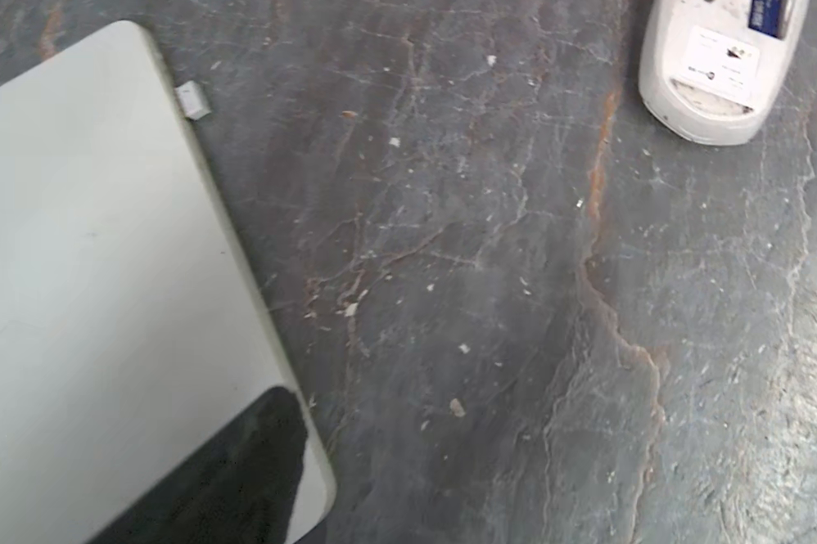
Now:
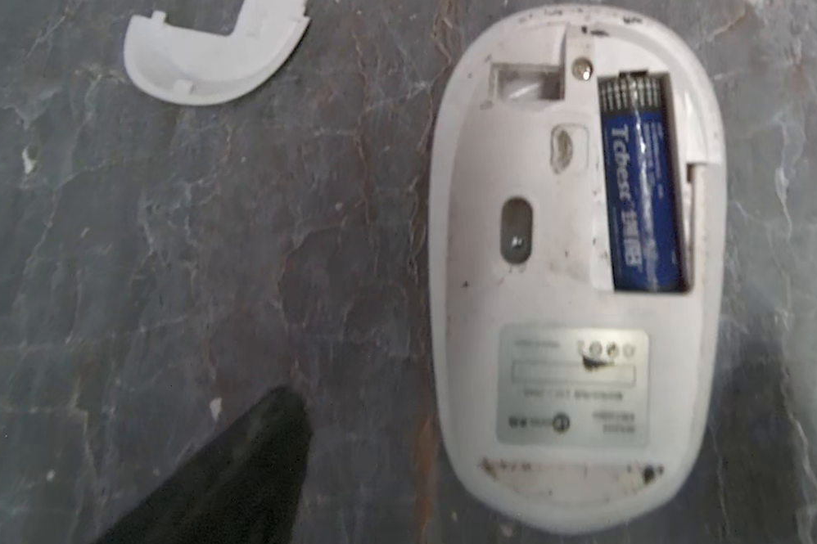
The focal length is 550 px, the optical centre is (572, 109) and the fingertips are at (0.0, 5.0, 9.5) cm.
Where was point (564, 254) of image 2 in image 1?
[730, 3]
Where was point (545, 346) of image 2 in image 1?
[711, 40]
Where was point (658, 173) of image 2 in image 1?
out of view
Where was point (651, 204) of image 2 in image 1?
[771, 1]
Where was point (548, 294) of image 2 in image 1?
[719, 18]
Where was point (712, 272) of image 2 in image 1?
[794, 35]
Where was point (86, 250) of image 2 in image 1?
out of view
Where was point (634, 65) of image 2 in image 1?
out of view
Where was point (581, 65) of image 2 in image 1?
out of view
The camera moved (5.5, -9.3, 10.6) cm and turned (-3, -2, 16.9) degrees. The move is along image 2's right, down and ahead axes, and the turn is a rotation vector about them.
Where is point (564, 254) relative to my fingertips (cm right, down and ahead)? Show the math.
Match in image 1: (730, 3)
Lens distortion: small
With the camera's turn undone = (730, 3) rotated by (3, 2, -16.9) degrees = (710, -73)
Disparity in y = -73 - 254 = -327 px
Pixels from centre = -73 - 109 = -182 px
Depth = (focal length * move down - pixels from centre * move ahead) / disparity = (550 * (-9.3) - (-182) * 10.6) / (-327) = (-5115 - (-1929.2)) / (-327) = -3185.8 / (-327) = 9.7 cm
Right of the camera ~ -0.1 cm
Down from the camera ~ 2.4 cm
Offset = (right, down, depth) - fingertips = (-0.1, 2.4, 9.7) - (0.0, 5.0, 9.5) = (-0.1, -2.6, 0.2) cm
Between the fingers? no
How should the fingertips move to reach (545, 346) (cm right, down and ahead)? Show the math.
Match in image 1: (711, 40)
Lens distortion: small
With the camera's turn undone = (711, 40) rotated by (3, 2, -16.9) degrees = (702, -31)
Disparity in y = -31 - 346 = -377 px
Pixels from centre = -31 - 109 = -140 px
Depth = (focal length * move down - pixels from centre * move ahead) / disparity = (550 * (-9.3) - (-140) * 10.6) / (-377) = (-5115 - (-1484)) / (-377) = -3631 / (-377) = 9.6 cm
Right of the camera ~ -0.5 cm
Down from the camera ~ 3.9 cm
Offset = (right, down, depth) - fingertips = (-0.5, 3.9, 9.6) - (0.0, 5.0, 9.5) = (-0.5, -1.1, 0.1) cm
Between the fingers? maybe
